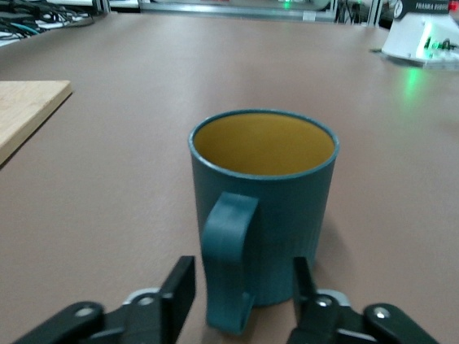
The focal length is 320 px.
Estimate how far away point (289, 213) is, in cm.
14.6
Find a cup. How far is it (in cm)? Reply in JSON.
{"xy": [263, 163], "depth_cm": 21.4}
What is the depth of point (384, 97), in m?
0.539
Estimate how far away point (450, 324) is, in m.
0.179
